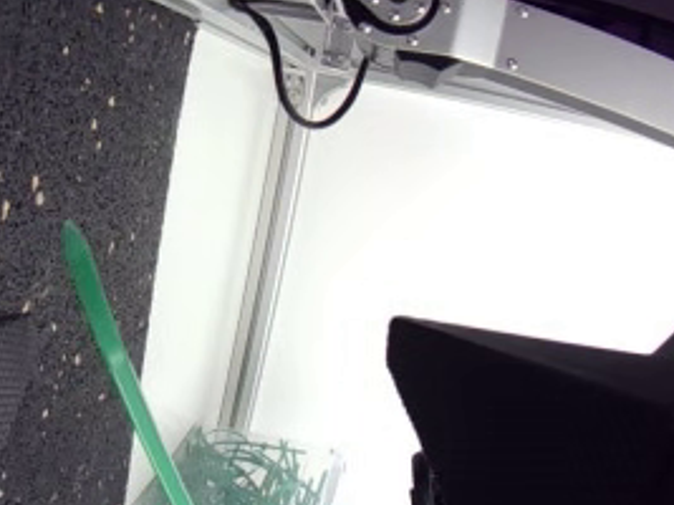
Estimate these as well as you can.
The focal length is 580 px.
Operator: whats closer to the camera the spot at (51,395) or the spot at (177,392)
Robot: spot at (51,395)
Operator: Determine whether the spot at (251,165) or the spot at (417,329) is closer to the camera.
Robot: spot at (417,329)
Operator: From where this photo was taken, how far away is the spot at (352,231)? Give it in m. Number only.
Robot: 0.748
Operator: Please tell me whether the spot at (493,357) or the spot at (607,36) is farther from the camera.
Robot: spot at (607,36)
Operator: Roughly how far is the spot at (177,392) from the spot at (417,329) in the actual scene? Give it in m. Number only.
Robot: 0.487
